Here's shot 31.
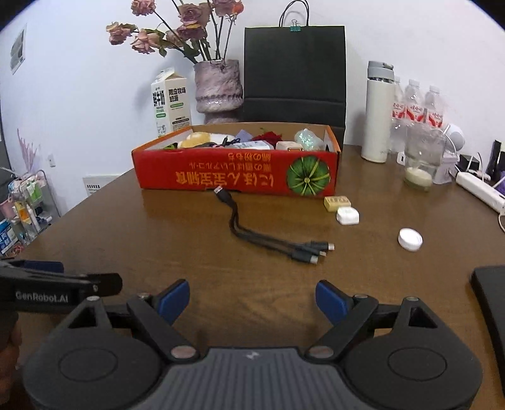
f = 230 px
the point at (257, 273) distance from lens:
20.7 cm
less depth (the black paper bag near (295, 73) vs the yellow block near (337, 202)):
the yellow block
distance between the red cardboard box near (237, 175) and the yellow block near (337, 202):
14.1 cm
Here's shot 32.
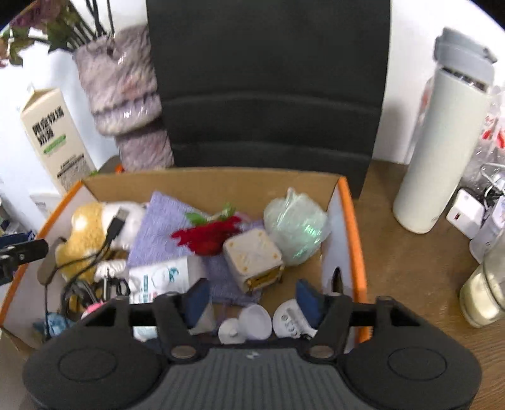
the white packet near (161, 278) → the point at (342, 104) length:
23.6 cm
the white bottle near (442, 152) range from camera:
16.4 cm
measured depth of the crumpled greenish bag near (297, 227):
19.6 cm
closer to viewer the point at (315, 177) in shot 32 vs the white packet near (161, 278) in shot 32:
the white packet near (161, 278) in shot 32
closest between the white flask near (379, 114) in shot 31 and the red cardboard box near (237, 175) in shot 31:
the red cardboard box
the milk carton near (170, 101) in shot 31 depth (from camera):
49.5 cm
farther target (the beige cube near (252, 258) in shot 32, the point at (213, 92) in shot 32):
the point at (213, 92) in shot 32
